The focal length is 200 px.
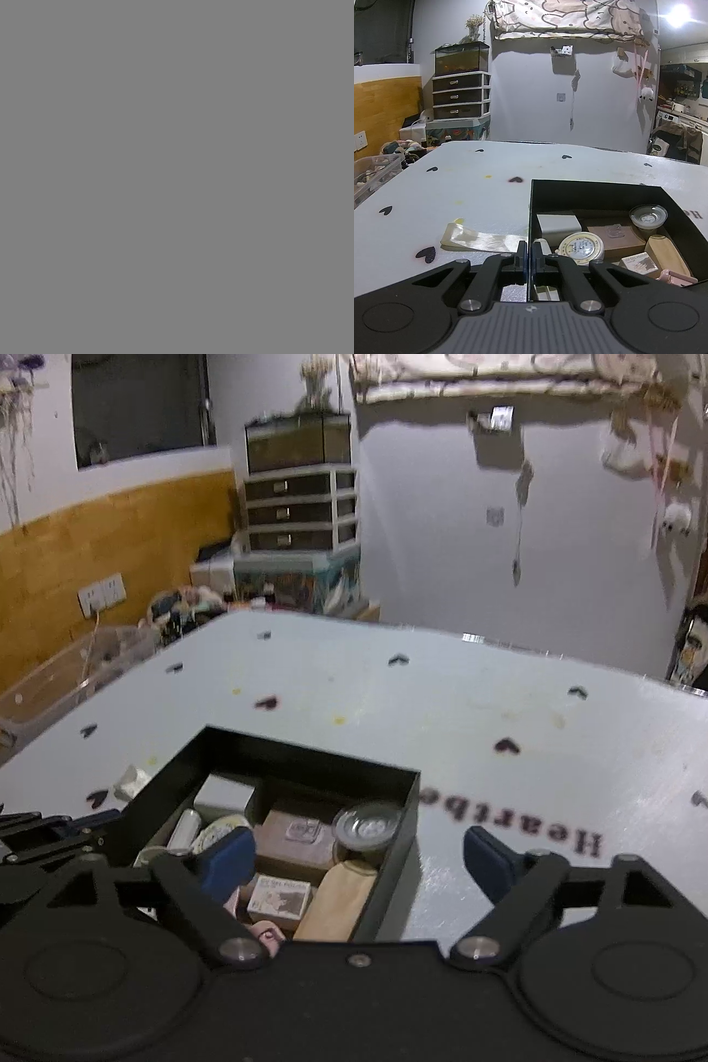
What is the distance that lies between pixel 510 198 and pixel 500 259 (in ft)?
0.857

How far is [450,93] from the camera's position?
1.081 metres

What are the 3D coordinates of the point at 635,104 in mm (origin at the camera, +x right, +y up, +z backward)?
(696, 508, -1189)

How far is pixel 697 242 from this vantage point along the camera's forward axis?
0.551ft

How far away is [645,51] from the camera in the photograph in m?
0.996

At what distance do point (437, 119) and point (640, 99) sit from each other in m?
1.320

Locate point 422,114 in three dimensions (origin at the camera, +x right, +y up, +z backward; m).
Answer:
(-0.745, 0.451, -1.222)

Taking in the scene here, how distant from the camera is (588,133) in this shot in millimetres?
1322

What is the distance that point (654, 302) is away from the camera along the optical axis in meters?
0.049

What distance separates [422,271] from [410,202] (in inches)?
6.89

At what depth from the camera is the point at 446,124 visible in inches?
43.07

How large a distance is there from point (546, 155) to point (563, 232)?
0.343m

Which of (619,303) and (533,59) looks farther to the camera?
(533,59)

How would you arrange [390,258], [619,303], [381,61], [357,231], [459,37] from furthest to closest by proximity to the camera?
[459,37] → [381,61] → [357,231] → [390,258] → [619,303]

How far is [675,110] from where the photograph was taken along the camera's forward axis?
227.3cm

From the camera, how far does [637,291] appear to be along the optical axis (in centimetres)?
5.8

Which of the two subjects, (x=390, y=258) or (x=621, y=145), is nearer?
(x=390, y=258)

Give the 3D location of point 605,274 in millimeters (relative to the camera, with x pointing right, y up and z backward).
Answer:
(32, -40, -74)

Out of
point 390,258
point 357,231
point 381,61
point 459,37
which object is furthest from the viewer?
point 459,37

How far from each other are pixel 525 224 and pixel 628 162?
409 mm

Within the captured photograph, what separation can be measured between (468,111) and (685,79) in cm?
334.0

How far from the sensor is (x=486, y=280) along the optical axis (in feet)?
0.235

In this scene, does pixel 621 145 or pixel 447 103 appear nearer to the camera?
pixel 447 103
